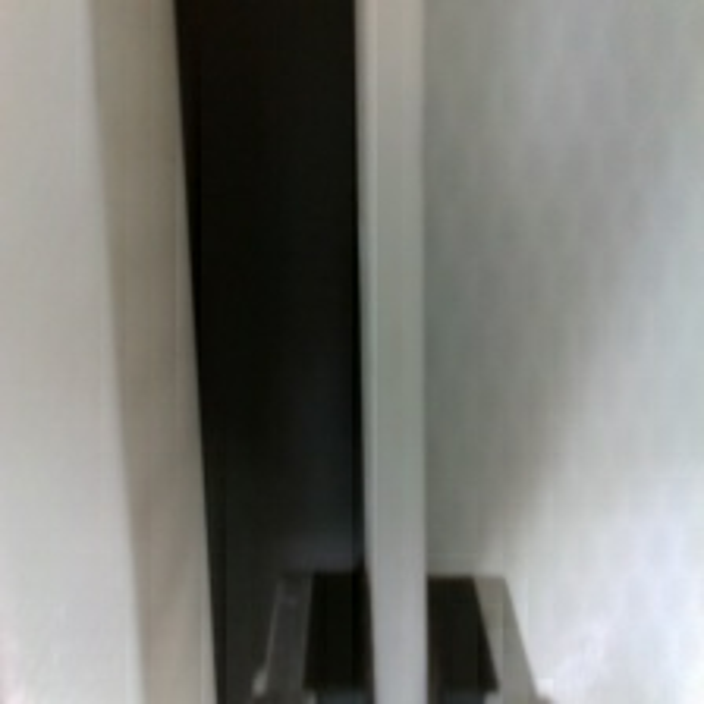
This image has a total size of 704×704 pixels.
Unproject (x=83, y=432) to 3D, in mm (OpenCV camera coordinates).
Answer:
(-35, 6, 65)

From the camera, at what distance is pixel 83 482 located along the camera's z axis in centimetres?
6.5

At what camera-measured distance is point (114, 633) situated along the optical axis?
0.223 feet

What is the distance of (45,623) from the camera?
6.7 centimetres

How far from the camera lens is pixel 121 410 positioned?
6.6cm

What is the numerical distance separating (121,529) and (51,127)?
30 mm

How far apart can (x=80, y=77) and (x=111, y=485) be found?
29mm

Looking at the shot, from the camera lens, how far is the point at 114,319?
0.212 ft

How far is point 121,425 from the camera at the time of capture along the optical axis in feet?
0.215

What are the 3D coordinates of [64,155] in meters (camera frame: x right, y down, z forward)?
(-0.036, -0.013, 0.061)

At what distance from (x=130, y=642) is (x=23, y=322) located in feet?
0.090

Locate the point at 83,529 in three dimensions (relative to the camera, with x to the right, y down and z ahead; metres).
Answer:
(-0.036, 0.014, 0.066)

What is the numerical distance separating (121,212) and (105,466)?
0.063 ft

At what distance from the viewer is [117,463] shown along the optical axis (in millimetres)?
65

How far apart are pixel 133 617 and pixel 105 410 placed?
1.7cm

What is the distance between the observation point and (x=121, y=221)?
2.66 inches

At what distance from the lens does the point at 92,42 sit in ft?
0.202
